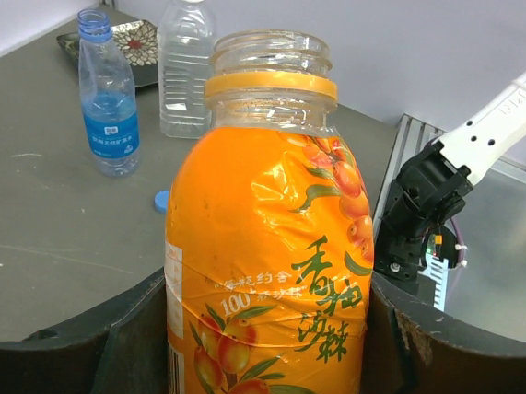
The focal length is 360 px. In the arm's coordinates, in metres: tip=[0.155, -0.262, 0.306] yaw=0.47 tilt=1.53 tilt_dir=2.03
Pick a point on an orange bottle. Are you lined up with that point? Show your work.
Orange bottle: pixel (269, 225)
Where the gripper would land if lowered straight down: (264, 267)
Error right in the image ≈ -0.010 m
Error up in the image ≈ -0.023 m, after correcting for the viewing angle (in raw pixels, the point is above the landing spot)
Image right, in the arm's axes = (cos(yaw), sin(yaw)) = (cos(0.47), sin(0.47)) = (0.892, 0.453)
Image up, in the arm's axes = (-sin(yaw), cos(yaw)) = (-0.453, 0.892)
Move = error right × image right + error up × image up = -0.010 × (0.892, 0.453) + (-0.023) × (-0.453, 0.892) = (0.001, -0.025) m
Goal = tip + move = (0.155, -0.262) + (0.001, -0.025) = (0.156, -0.287) m
Distance to move = √(0.001² + (-0.025)²) = 0.025 m
Lined up (within 0.02 m)? 0.025 ≥ 0.02, so no
